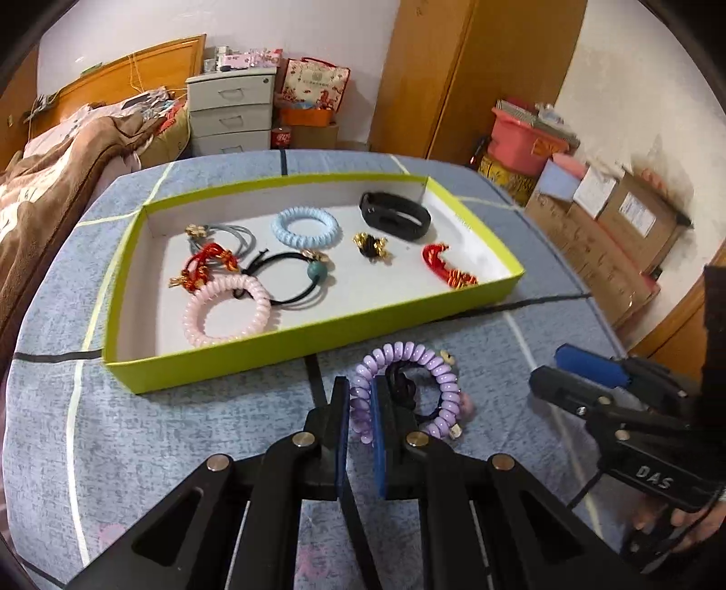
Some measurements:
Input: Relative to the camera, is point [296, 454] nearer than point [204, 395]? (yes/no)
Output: yes
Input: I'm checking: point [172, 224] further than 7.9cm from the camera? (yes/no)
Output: yes
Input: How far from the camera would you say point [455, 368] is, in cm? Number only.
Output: 16.5
